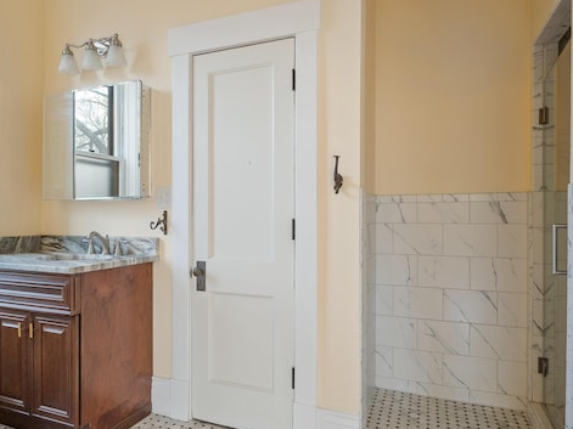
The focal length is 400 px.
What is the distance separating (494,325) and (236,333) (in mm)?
1626

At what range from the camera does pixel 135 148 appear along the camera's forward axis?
92.4 inches

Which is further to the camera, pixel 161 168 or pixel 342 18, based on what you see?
pixel 161 168

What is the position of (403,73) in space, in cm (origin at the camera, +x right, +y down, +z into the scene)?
(78, -95, 278)

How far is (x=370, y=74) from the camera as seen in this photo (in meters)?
2.48

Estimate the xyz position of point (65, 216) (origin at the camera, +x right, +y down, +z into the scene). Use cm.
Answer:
(-153, 2, 270)

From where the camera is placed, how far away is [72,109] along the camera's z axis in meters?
2.56

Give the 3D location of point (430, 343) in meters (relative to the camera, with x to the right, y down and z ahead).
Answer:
(0.95, 0.86, 2.73)

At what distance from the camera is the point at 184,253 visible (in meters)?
2.30

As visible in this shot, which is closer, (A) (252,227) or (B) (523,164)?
(A) (252,227)

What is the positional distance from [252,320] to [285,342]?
214mm

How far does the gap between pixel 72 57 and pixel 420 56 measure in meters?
2.28

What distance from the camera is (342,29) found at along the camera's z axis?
1998mm

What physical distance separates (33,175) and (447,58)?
2914mm

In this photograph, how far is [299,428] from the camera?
80.1 inches

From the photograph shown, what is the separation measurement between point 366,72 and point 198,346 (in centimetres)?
180

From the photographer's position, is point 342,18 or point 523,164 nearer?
point 342,18

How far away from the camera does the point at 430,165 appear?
2.74 metres

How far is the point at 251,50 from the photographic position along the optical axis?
2.17 meters

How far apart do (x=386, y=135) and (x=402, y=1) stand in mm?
905

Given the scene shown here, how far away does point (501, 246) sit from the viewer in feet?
8.53
